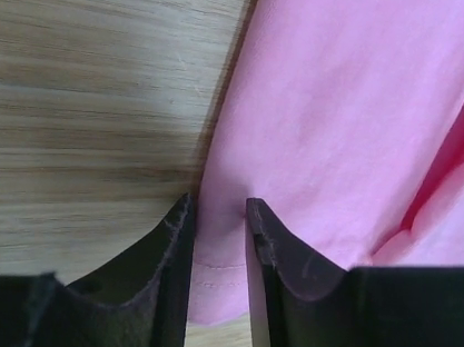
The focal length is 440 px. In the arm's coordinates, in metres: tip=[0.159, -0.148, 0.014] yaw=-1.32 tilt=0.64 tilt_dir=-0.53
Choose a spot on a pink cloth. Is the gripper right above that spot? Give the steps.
Pink cloth: at (404, 105)
Going straight down, the gripper lands at: (220, 204)
Error right in the image ≈ 0.082 m
Error up in the image ≈ 0.023 m
Image right, in the arm's axes = (cos(yaw), sin(yaw)) = (cos(-1.32), sin(-1.32)) = (0.248, -0.969)
Image up, in the arm's axes = (-sin(yaw), cos(yaw)) = (0.969, 0.248)
Move = error right * image right + error up * image up = 0.082 * (0.248, -0.969) + 0.023 * (0.969, 0.248) = (0.043, -0.074) m
Target = tip + move = (0.159, -0.148) + (0.043, -0.074) = (0.202, -0.222) m
Length of the move = sqrt(0.043^2 + (-0.074)^2) = 0.086 m
Lined up (within 0.02 m)? 0.086 >= 0.02, so no
